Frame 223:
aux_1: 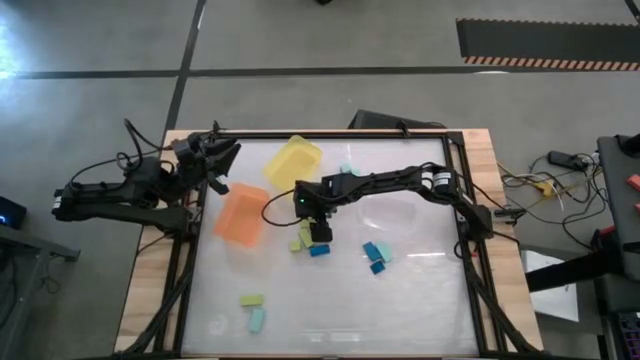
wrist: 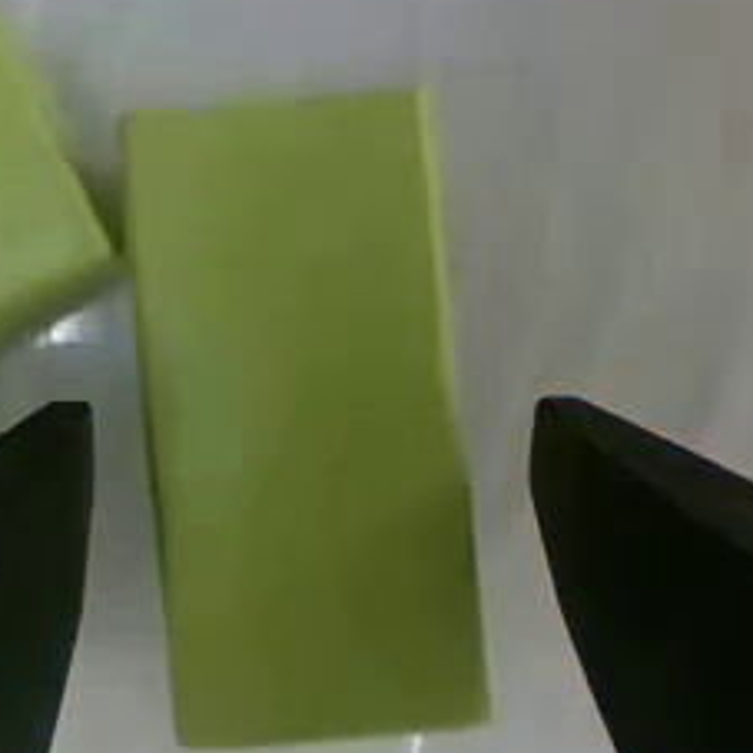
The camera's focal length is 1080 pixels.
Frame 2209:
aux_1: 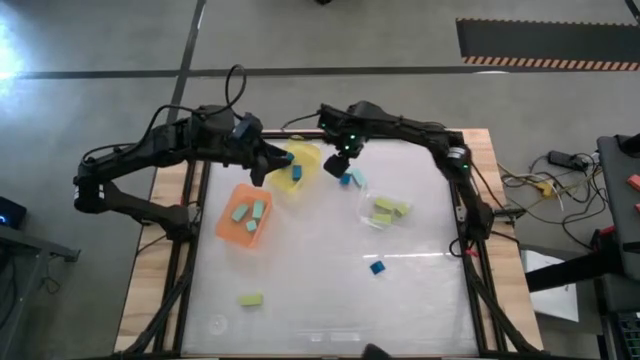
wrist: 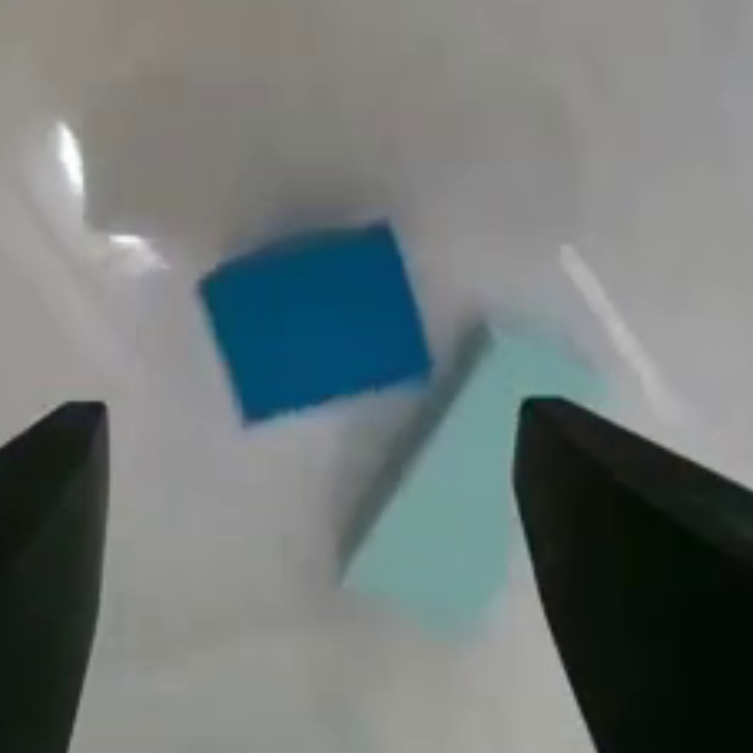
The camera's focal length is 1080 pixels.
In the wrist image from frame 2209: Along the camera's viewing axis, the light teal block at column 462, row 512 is twenty-two centimetres out.
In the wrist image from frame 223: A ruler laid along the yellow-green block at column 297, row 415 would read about six centimetres.
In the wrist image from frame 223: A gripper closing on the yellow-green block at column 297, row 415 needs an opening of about three centimetres.
